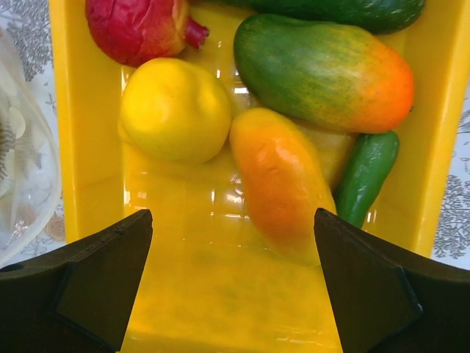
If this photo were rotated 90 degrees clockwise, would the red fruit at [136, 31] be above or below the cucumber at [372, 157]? Above.
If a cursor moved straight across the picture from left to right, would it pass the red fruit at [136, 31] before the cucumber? Yes.
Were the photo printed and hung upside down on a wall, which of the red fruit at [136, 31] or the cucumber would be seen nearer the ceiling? The cucumber.
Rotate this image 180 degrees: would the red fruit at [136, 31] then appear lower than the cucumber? Yes.
